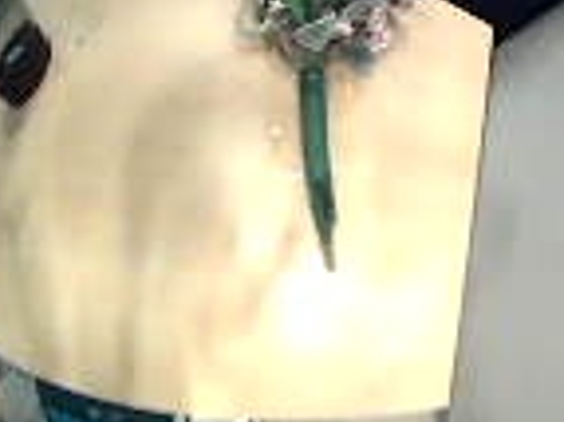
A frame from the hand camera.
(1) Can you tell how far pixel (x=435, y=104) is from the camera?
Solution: 17.3 inches
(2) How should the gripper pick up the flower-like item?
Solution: Grip it gently around the green stem so the clustered top isn't crushed.
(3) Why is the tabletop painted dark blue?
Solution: The tabletop isn't dark blue; it's a pale, yellowish wood colour.
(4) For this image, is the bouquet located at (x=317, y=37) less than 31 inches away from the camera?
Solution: yes
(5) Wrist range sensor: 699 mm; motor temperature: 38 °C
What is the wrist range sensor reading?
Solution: The wrist range sensor reads 699 mm.
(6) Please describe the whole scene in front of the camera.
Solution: A pale, wood-coloured surface fills most of the view, with what looks like a bunch of small pinkish and grey flowers on a green stem at the top. Part of a dark object shows at the upper left, and a plain grey area lies to the right. The picture is blurry, with a bright patch of light on the surface.
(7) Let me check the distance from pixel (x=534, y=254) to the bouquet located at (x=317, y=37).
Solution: 33.3 inches
